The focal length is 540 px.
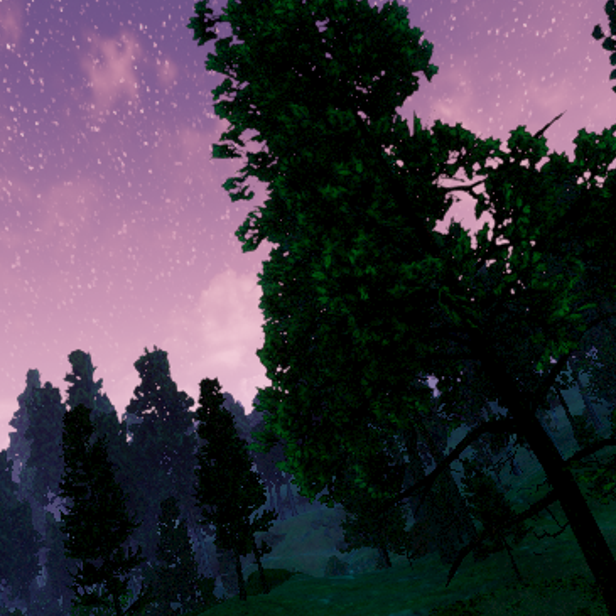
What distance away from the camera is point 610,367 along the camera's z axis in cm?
7718

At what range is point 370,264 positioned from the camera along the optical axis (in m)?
6.39

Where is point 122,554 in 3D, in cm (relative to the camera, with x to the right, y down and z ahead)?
(-1290, 1689, 3642)

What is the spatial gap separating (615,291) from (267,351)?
5.74 m

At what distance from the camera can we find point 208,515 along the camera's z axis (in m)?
41.4

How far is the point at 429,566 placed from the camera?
147 ft

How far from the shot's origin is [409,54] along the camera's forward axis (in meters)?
9.90

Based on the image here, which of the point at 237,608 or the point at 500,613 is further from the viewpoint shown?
the point at 237,608

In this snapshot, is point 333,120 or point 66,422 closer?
point 333,120

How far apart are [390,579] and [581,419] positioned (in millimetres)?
33692

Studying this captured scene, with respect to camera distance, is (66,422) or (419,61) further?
(66,422)

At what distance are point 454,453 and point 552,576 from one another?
95.6 ft

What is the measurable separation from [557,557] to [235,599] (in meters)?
22.4

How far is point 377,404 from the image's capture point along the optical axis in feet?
28.4

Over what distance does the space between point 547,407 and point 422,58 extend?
5531 centimetres

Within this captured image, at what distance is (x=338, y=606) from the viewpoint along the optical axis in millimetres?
37526

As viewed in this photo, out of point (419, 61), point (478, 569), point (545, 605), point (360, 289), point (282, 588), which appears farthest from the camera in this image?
point (282, 588)

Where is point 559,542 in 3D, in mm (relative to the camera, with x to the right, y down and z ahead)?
(16950, 15993, 38688)

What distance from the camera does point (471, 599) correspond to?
3347 centimetres

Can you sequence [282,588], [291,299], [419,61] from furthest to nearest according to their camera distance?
[282,588], [419,61], [291,299]

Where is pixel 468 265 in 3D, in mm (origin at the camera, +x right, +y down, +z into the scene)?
(2005, -547, 7069)

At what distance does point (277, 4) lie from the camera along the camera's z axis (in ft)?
29.9

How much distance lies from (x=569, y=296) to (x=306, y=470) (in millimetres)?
5318
